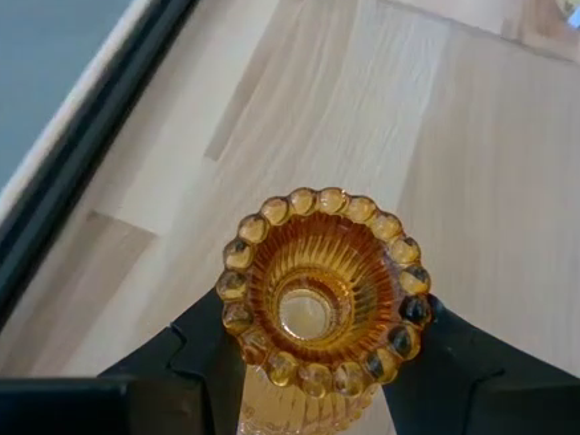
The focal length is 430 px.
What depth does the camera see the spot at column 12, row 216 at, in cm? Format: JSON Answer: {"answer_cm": 21.1}
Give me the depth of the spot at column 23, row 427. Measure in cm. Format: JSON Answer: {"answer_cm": 3.5}
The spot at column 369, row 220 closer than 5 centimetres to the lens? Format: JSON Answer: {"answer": false}
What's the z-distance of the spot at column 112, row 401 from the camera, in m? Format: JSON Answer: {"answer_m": 0.034}
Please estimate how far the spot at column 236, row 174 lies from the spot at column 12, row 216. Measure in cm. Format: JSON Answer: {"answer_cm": 11.9}
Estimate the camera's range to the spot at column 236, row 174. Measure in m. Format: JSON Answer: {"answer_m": 0.250}
